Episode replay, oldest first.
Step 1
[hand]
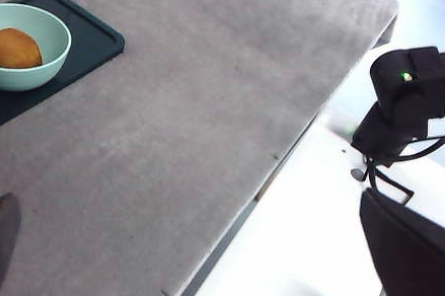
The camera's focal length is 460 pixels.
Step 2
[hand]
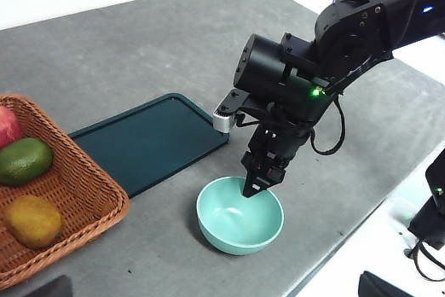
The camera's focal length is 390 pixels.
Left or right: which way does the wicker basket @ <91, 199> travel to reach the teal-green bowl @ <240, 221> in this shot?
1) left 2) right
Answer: 2
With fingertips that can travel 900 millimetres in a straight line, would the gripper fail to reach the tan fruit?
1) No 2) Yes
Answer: 1
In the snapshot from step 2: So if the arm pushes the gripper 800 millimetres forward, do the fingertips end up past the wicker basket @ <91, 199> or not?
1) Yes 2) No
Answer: 1
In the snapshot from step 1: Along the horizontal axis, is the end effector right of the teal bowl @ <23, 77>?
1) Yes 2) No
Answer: 1
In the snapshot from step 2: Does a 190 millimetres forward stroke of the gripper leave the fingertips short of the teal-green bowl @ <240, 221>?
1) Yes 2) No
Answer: 1
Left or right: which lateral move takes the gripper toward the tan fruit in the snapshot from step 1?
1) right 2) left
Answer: 2
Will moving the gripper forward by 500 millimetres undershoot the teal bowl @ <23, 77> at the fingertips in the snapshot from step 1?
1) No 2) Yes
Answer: 1
